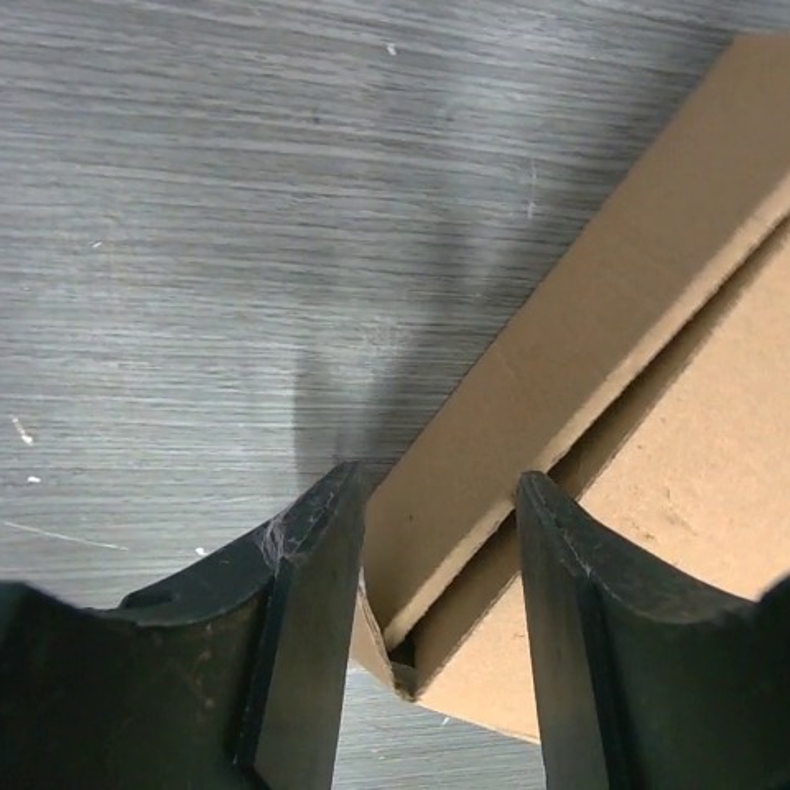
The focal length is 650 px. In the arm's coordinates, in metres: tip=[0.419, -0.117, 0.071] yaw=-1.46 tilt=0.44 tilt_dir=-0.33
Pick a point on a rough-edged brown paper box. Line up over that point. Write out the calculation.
Rough-edged brown paper box: at (734, 369)
Spot straight below the gripper: (401, 367)
Gap right in the image ≈ 0.066 m
Gap up in the image ≈ 0.024 m
Image right, in the arm's axes = (cos(yaw), sin(yaw)) = (cos(-1.46), sin(-1.46)) = (0.111, -0.994)
Image up, in the arm's axes = (-sin(yaw), cos(yaw)) = (0.994, 0.111)
Move = gap right · image right + gap up · image up = 0.066 · (0.111, -0.994) + 0.024 · (0.994, 0.111) = (0.031, -0.063) m
New position = tip + move = (0.419, -0.117) + (0.031, -0.063) = (0.450, -0.180) m
Distance to move = √(0.031² + (-0.063)²) = 0.070 m
Lined up before the move (within 0.02 m)? 0.070 ≥ 0.02, so no
